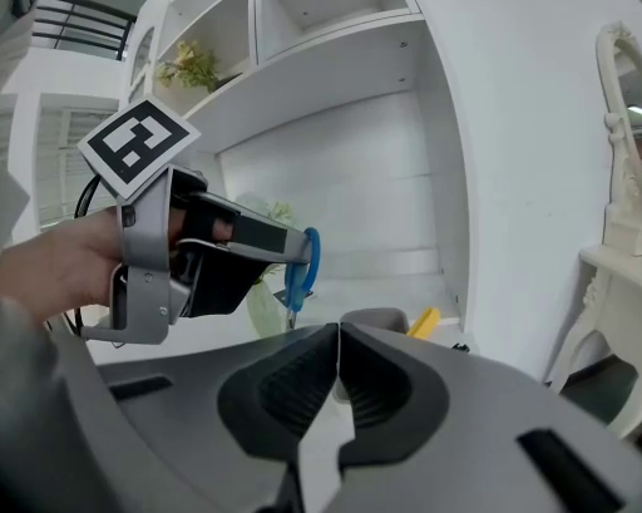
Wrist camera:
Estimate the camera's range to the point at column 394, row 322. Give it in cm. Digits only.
25.3
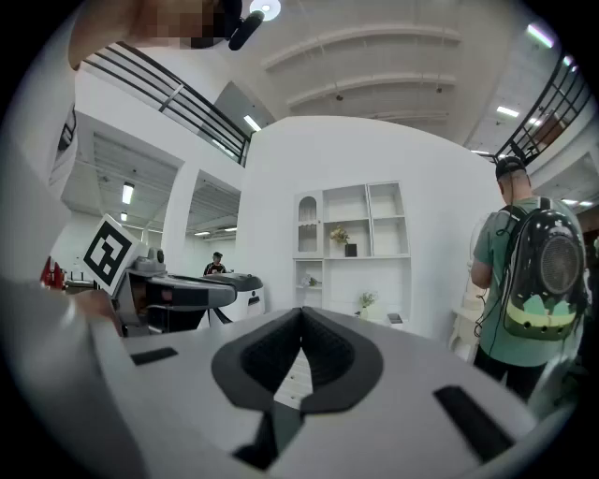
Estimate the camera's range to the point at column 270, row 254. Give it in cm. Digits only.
172.5
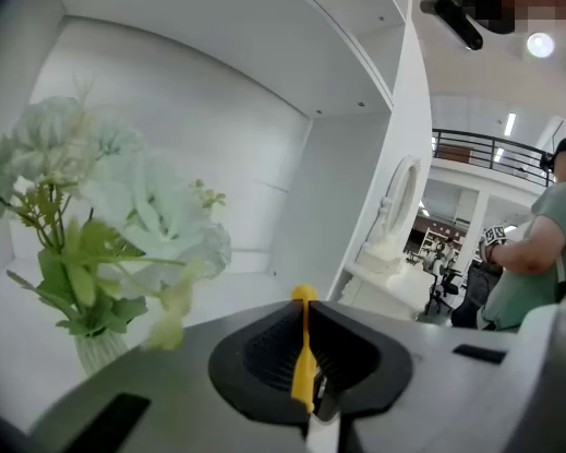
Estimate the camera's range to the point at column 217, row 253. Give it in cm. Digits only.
10.6
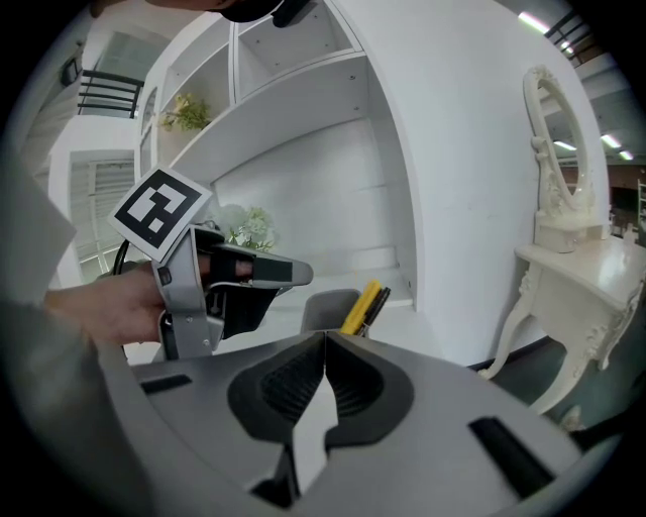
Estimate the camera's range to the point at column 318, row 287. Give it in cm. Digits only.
45.8
